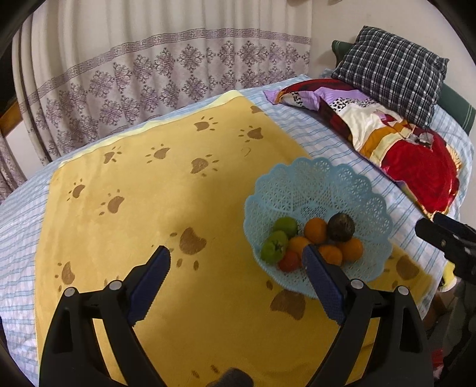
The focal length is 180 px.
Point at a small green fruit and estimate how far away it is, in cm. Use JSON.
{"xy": [288, 225], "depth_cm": 24.1}
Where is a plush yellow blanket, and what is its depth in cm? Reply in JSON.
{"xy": [174, 184], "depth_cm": 33.3}
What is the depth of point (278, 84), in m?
0.618
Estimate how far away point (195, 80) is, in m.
0.718
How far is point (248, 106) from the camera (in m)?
0.489
